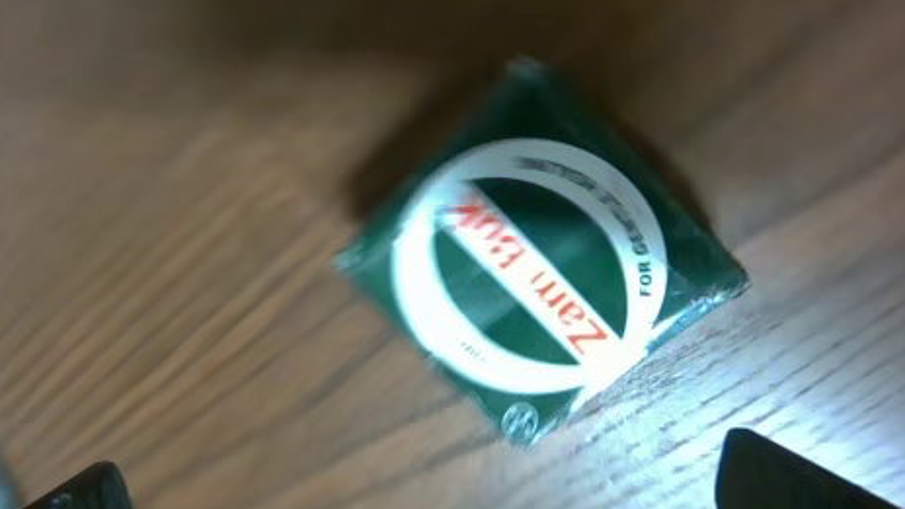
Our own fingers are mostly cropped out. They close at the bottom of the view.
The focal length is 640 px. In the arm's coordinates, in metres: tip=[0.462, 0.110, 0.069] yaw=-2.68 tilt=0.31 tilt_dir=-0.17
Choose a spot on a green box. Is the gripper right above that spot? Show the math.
Green box: at (533, 258)
Going straight down, the gripper lands at: (461, 376)
Offset right in the image ≈ 0.014 m
Offset up in the image ≈ 0.029 m
Image right, in the arm's axes = (cos(yaw), sin(yaw)) = (cos(-2.68), sin(-2.68)) = (-0.895, -0.445)
Image up, in the arm's axes = (-sin(yaw), cos(yaw)) = (0.445, -0.895)
Move = offset right × image right + offset up × image up = 0.014 × (-0.895, -0.445) + 0.029 × (0.445, -0.895) = (0.000, -0.032) m
New position = tip + move = (0.462, 0.110) + (0.000, -0.032) = (0.462, 0.078) m
Length of the move = √(0.000² + (-0.032)²) = 0.032 m
Lined up (within 0.02 m)? 0.032 ≥ 0.02, so no
